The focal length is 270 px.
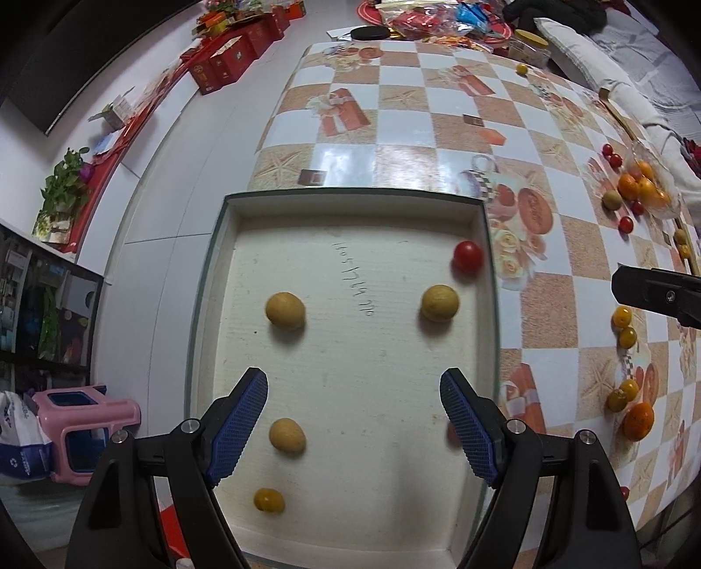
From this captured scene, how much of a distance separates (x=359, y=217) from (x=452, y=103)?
0.217 metres

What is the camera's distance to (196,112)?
1.197 metres

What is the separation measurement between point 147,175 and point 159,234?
0.494m

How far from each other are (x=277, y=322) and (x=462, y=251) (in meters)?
0.142

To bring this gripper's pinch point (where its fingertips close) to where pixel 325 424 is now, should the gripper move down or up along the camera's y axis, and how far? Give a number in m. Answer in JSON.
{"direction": "down", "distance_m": 0.054}

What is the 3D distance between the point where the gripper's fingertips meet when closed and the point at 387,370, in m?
0.060

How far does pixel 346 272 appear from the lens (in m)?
0.203

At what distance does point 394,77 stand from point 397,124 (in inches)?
4.70

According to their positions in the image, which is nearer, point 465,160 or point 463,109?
point 465,160

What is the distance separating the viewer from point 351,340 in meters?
0.190

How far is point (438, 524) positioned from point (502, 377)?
0.422 feet

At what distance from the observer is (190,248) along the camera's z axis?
0.909 meters

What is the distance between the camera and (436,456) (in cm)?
16.5

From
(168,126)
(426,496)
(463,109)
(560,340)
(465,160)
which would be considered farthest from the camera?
(168,126)

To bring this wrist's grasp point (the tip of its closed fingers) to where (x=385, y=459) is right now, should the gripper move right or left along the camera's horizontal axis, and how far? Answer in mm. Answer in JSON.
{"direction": "right", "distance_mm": 23}

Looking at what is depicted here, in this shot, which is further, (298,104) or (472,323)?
(298,104)

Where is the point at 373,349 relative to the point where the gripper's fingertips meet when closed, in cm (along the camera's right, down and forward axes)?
(1.5, 0.1, 5.7)

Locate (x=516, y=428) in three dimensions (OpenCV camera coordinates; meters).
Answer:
(0.053, 0.042, 0.069)

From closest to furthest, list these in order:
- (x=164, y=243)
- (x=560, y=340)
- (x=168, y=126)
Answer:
(x=560, y=340)
(x=164, y=243)
(x=168, y=126)

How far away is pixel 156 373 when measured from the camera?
80.1 cm

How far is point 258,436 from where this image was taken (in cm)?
17.7

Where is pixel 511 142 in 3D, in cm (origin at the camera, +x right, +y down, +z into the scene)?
(18.0, -17.8, 23.2)

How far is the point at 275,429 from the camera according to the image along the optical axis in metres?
0.158

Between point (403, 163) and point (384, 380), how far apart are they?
197 millimetres

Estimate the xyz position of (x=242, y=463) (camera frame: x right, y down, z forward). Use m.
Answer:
(-0.088, 0.130, 0.172)

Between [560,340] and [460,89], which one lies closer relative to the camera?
[560,340]

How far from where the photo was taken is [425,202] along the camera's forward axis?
0.631 feet
